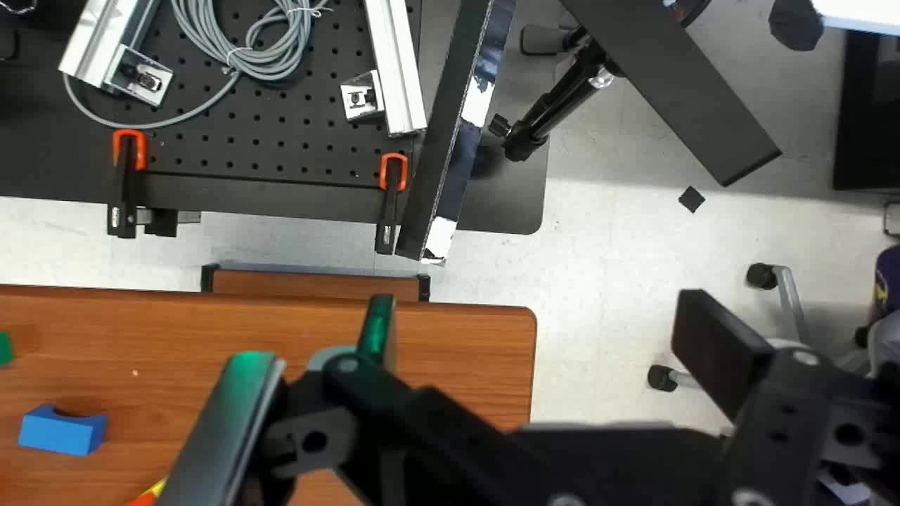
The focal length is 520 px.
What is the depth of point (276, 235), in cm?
124.4
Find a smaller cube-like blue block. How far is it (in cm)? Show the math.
Location: (54, 433)
Edges: (58, 452), (65, 416)
Apparent span = sqrt((65 - 58)^2 + (452 - 416)^2) = 37 px
Real span ≈ 3.3 cm
Distance = focal length * real span / apparent span = 520 * 3.3 / 37 = 46.4 cm
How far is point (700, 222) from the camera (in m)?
1.37
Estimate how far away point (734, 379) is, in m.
0.13
